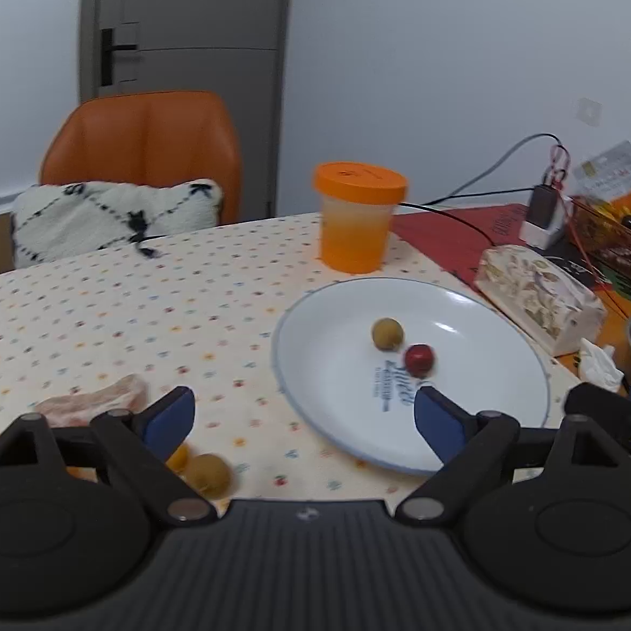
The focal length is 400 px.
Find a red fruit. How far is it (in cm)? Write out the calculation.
Position in the image: (419, 359)
Edges: (419, 344), (419, 378)
Span in pixels = 378 - 344 = 34 px
Actual span ~ 2.6 cm
Depth = focal length * actual span / span in pixels = 400 * 2.6 / 34 = 30.6 cm
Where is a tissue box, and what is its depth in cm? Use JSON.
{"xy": [551, 305], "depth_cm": 33.1}
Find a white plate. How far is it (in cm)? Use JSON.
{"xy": [332, 373], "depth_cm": 29.6}
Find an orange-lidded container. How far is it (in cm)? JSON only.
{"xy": [363, 196], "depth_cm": 38.6}
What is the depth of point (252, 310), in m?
0.368
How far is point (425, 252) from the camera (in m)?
0.509
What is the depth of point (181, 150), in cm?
81.7
